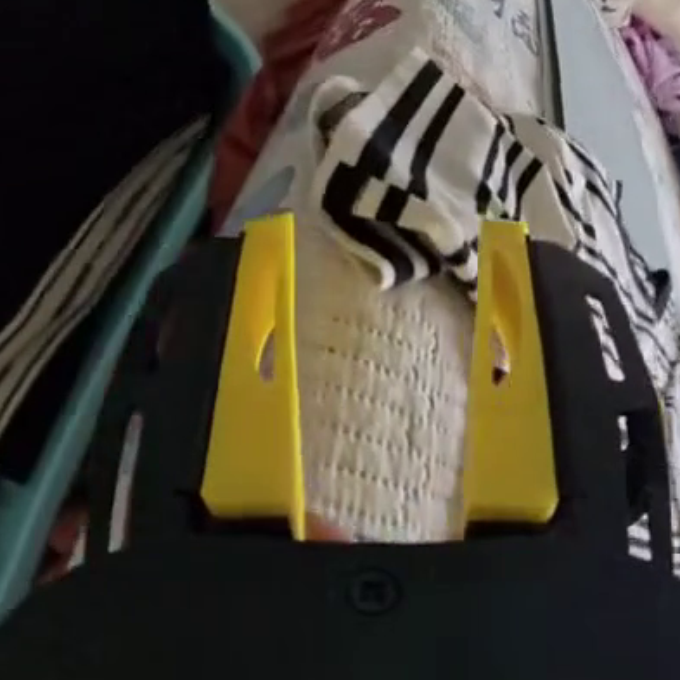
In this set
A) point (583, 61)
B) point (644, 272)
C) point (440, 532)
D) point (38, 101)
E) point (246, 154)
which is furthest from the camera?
point (583, 61)

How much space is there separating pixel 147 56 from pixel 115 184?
0.111 m

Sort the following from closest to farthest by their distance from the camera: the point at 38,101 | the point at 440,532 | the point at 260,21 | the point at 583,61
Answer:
the point at 440,532, the point at 38,101, the point at 583,61, the point at 260,21

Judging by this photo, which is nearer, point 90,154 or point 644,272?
point 90,154

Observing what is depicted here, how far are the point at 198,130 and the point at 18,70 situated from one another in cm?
18.1

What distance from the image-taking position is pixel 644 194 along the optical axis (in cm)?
74.4

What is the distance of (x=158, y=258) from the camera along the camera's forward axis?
35.7cm

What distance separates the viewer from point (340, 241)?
0.222 metres

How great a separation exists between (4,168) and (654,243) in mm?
862

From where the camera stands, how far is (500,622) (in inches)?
2.02

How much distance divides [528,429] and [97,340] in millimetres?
341

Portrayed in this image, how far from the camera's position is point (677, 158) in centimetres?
162.1

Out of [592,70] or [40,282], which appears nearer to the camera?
[40,282]

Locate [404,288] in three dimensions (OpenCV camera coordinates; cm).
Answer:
(3.1, -2.4, 23.2)

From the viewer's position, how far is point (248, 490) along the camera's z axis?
72 mm

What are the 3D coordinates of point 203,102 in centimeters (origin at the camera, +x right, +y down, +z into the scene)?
(-13.3, -21.4, 40.8)

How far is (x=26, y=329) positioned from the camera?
0.304 m

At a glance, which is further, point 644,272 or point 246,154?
point 644,272

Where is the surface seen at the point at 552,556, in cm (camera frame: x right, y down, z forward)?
(2.5, 2.8, 5.6)

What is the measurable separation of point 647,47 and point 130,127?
202.9 centimetres

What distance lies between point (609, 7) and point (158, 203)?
66.03 inches

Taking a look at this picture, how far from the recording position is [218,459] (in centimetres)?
7.5

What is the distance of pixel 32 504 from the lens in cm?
28.3
